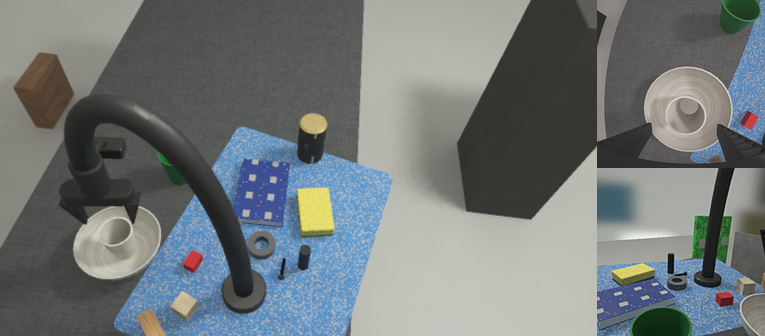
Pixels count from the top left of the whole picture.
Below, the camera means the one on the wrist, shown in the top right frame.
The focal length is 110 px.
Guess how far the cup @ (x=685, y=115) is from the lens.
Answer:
About 24.5 centimetres from the camera.
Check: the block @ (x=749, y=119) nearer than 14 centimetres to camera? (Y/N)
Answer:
N.
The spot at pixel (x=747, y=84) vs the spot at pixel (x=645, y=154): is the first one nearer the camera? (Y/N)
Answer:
Y.
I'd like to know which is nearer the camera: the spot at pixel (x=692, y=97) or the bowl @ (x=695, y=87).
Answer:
The spot at pixel (x=692, y=97) is in front.
